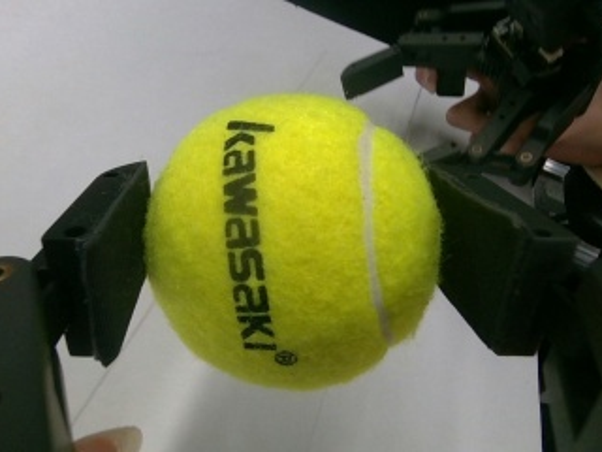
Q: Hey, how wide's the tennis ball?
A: 0.055 m
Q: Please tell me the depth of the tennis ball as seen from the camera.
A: About 0.062 m from the camera.
